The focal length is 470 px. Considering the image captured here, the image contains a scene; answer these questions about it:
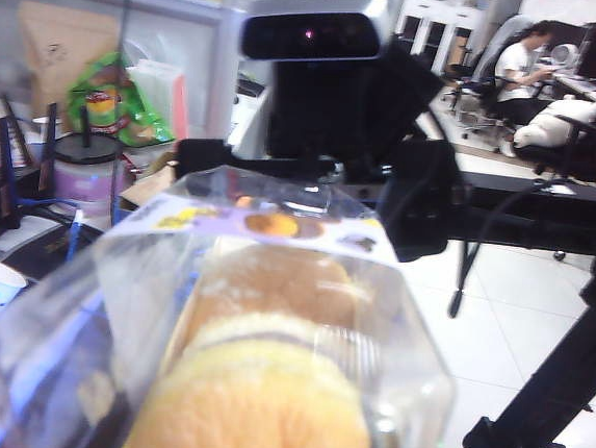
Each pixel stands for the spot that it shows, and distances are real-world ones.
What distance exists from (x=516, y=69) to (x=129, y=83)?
4.23m

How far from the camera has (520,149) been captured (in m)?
3.68

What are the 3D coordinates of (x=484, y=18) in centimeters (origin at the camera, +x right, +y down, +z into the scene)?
(196.3, -216.7, 503.3)

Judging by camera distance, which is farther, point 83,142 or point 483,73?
point 483,73

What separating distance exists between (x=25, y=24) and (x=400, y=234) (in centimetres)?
113.2

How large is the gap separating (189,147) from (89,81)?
2.883 ft

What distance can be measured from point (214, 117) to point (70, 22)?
369 mm

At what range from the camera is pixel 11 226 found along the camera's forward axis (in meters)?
0.75

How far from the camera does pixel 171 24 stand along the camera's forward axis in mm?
1102

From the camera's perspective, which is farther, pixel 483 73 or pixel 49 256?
pixel 483 73

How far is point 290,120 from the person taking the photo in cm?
25.5

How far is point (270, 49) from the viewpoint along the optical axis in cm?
22.8

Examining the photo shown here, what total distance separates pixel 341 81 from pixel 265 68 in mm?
39

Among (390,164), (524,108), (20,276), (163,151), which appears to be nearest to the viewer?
(390,164)

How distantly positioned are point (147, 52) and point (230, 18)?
21.6 centimetres

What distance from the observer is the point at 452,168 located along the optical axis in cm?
24.9

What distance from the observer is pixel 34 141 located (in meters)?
0.94

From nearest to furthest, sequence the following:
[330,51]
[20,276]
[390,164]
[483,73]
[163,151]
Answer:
[330,51]
[390,164]
[20,276]
[163,151]
[483,73]

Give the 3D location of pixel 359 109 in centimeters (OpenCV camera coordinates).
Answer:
(3.3, -6.1, 25.2)

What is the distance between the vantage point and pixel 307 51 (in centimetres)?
22.6

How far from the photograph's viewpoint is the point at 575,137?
321.1cm

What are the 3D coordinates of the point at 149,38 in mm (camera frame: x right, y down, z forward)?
(-348, -434, 1115)

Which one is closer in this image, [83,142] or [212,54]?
[83,142]
